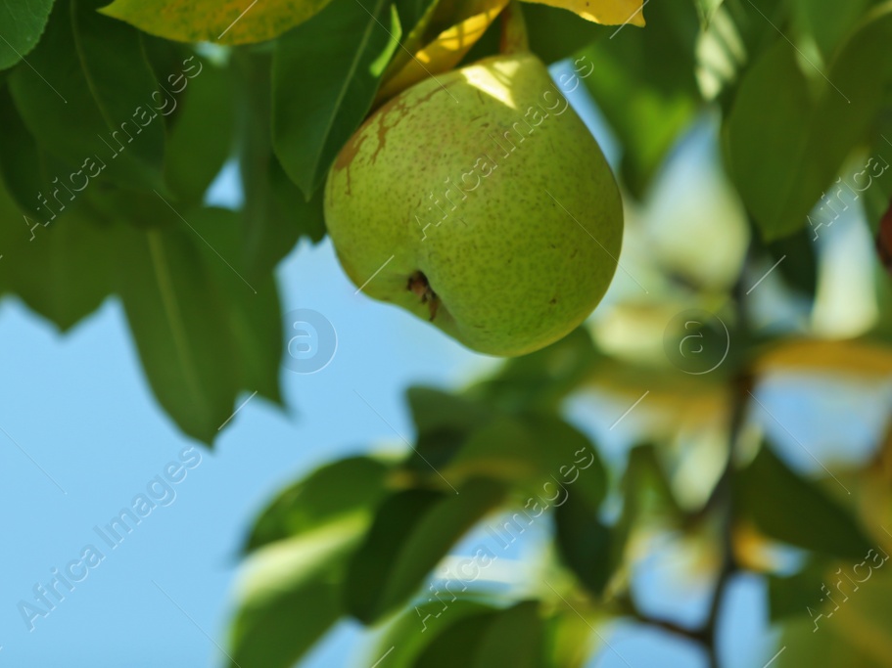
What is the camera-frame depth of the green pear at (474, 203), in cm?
168.0
